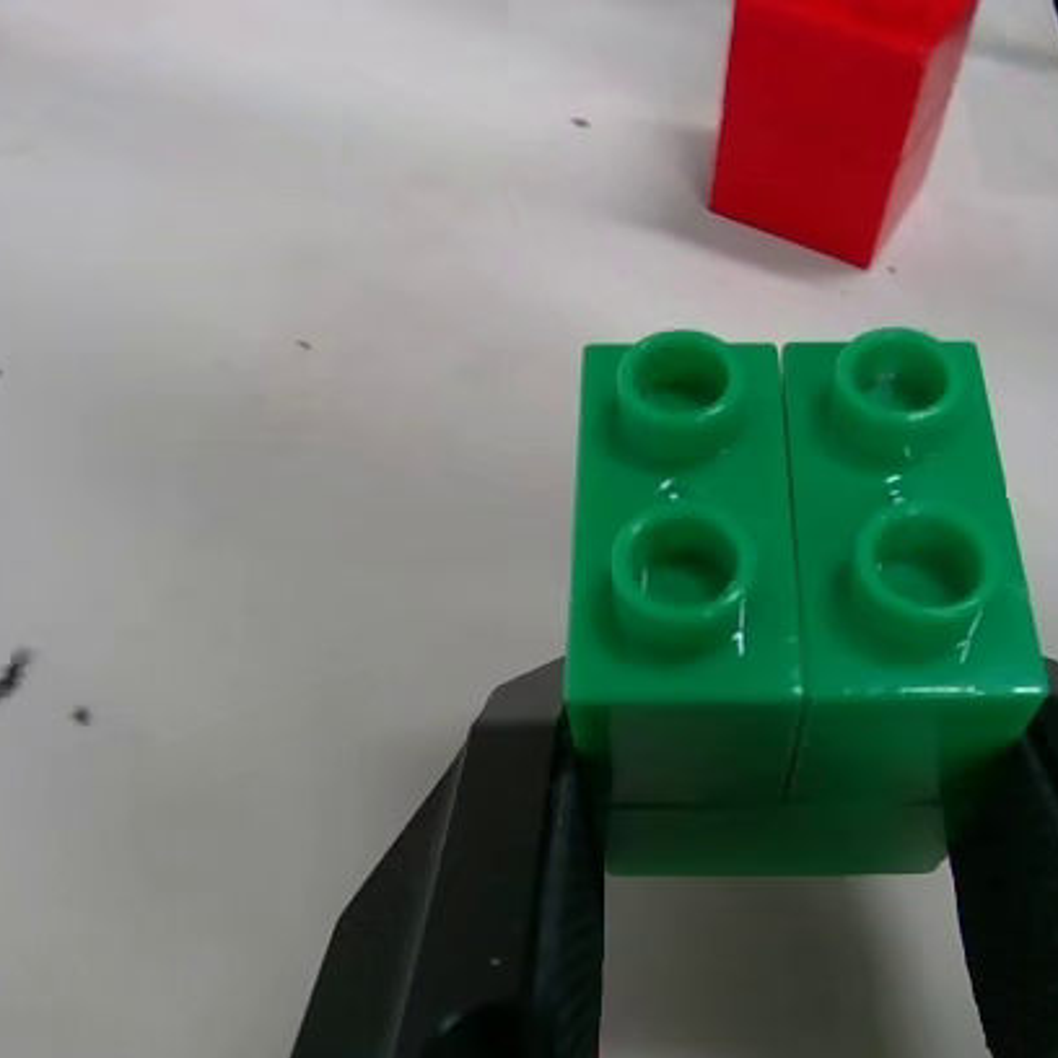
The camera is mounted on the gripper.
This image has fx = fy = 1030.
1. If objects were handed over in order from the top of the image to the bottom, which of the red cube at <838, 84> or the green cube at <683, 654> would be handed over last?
the green cube
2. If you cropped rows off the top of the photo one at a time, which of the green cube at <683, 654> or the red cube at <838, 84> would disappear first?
the red cube
